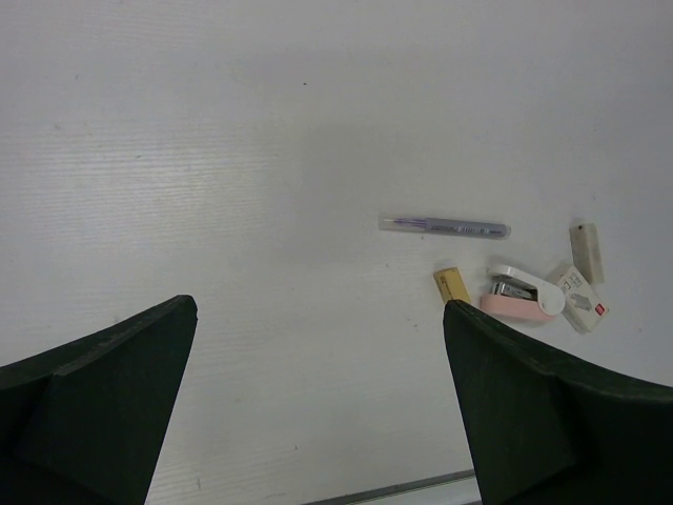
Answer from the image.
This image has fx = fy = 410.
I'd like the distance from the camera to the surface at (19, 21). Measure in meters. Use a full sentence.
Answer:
The surface at (19, 21) lies at roughly 0.293 meters from the camera.
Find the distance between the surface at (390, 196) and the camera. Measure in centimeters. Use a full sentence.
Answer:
The surface at (390, 196) has a depth from the camera of 34.0 centimeters.
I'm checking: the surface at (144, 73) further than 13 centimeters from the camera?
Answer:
yes
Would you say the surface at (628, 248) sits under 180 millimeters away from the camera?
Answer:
no
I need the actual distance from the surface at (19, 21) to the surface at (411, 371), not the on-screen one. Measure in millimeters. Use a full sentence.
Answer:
The actual distance between the surface at (19, 21) and the surface at (411, 371) is close to 391 millimeters.
